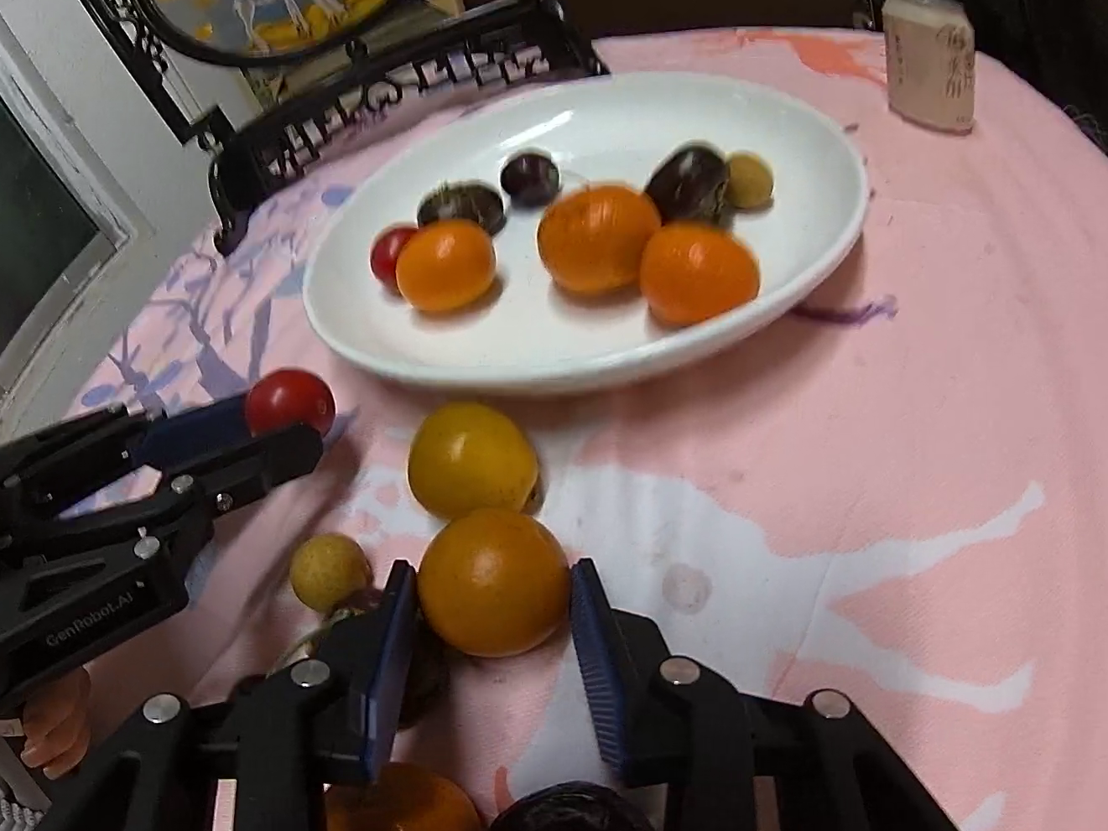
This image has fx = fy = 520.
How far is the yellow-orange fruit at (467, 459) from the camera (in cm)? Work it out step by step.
Real size: about 3.7 cm
Endpoints: (406, 467), (536, 452)
Size in the image = sqrt((536 - 406)^2 + (467 - 452)^2) = 131 px
Depth = focal length * real size / size in the image = 520 * 3.7 / 131 = 14.7 cm
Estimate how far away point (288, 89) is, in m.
1.12
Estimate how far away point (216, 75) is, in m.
1.00
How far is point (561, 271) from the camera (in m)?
0.17
